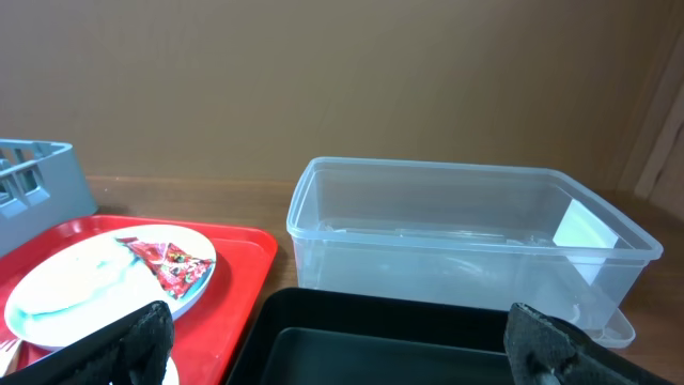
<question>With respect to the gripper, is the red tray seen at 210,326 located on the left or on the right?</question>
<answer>left</answer>
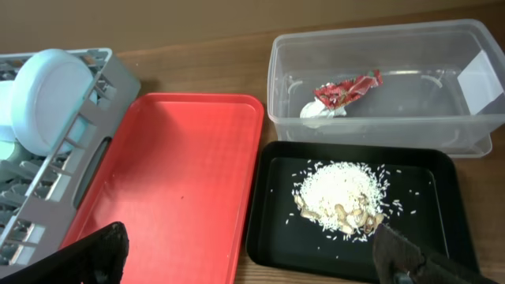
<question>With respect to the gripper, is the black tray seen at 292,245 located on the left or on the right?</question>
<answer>right</answer>
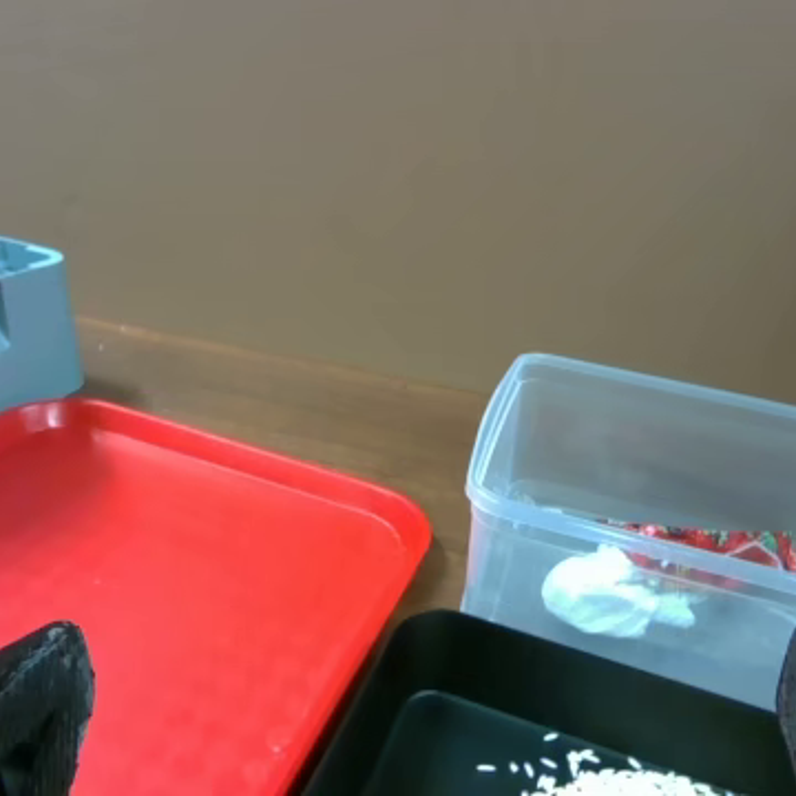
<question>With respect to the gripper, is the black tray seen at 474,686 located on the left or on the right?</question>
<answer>right</answer>
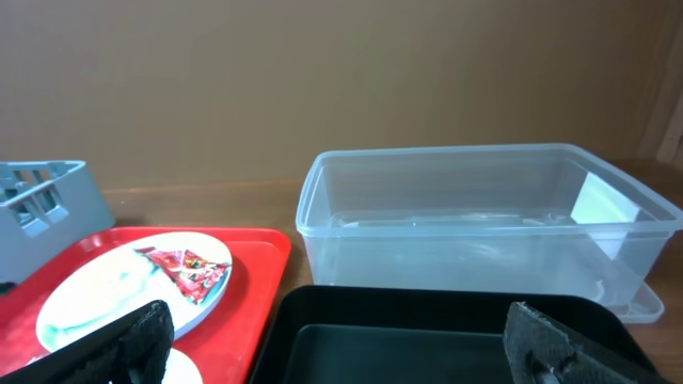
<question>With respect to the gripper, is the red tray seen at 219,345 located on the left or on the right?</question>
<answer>left</answer>
